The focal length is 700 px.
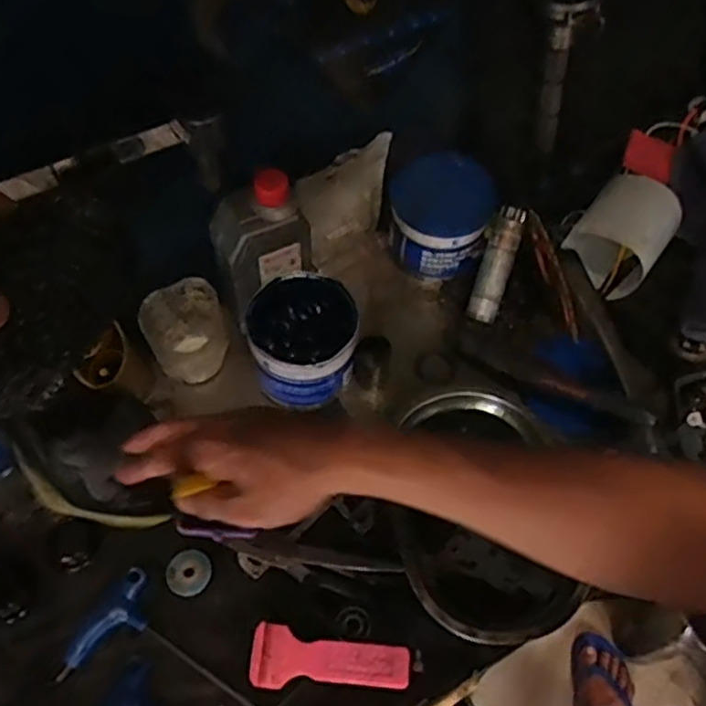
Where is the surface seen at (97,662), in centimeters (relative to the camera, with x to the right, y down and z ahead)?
(-20.4, 24.6, 56.1)

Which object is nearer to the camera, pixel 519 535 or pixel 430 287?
pixel 519 535

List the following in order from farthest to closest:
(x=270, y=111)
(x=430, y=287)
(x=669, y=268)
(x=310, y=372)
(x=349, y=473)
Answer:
(x=430, y=287) > (x=669, y=268) > (x=310, y=372) > (x=270, y=111) > (x=349, y=473)

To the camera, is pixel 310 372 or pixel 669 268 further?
pixel 669 268

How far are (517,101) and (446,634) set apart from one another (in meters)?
0.480

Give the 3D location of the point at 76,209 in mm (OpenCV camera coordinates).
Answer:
(-146, -76, 367)

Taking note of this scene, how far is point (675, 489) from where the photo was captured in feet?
1.305

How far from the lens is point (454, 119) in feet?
2.279

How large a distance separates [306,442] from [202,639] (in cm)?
24.6

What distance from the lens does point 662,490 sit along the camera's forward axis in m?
0.397

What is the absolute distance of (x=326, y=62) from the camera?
20.96 inches

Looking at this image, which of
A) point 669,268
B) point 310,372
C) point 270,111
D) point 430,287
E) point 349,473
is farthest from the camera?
point 430,287

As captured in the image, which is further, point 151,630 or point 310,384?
point 310,384

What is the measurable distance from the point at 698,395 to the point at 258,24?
485mm

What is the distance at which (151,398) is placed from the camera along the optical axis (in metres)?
0.667

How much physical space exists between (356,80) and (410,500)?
34.5 centimetres

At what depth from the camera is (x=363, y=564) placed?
580 millimetres

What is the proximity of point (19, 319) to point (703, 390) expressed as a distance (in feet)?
1.822

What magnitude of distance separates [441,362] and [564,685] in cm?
87.5

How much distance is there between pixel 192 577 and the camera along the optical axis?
582 mm

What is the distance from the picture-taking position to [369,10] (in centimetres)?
49.1

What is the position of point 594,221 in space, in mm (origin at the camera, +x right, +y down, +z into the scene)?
(226, -124, 656)

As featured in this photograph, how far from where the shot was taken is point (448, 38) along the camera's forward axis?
2.007ft
